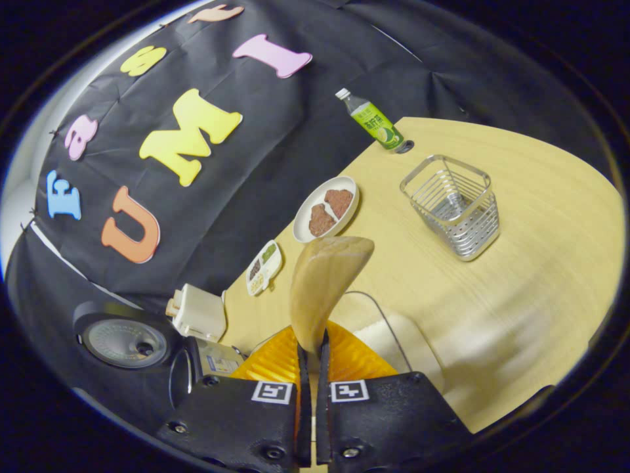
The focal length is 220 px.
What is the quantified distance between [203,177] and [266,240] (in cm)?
36.2

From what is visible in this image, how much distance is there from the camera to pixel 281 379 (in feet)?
0.225

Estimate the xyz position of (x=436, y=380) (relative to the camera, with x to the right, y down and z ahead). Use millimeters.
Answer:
(138, 179, 149)

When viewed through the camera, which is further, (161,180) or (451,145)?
(161,180)

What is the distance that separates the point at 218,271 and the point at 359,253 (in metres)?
0.835

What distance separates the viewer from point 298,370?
77 millimetres

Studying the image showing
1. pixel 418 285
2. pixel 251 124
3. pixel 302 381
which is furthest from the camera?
pixel 251 124

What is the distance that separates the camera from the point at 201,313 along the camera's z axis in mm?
522

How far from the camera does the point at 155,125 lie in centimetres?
48.9

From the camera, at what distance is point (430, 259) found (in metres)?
0.256

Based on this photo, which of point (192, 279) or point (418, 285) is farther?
point (192, 279)

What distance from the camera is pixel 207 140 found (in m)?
0.584

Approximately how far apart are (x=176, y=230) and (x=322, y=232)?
0.584 metres

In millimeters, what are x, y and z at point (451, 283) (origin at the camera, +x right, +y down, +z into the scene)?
(170, 64, 214)

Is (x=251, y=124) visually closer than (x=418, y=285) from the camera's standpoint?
No

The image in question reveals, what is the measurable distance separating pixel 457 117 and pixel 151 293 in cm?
164.2

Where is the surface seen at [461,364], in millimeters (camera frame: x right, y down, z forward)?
(161, 154, 141)

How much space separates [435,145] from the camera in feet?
1.137

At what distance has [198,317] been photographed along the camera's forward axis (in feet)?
1.664

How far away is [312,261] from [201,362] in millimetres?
323

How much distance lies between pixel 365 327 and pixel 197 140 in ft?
2.540

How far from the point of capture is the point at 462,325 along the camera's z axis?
0.171 meters

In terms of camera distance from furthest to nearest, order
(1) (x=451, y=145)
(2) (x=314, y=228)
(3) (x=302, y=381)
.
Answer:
(2) (x=314, y=228), (1) (x=451, y=145), (3) (x=302, y=381)
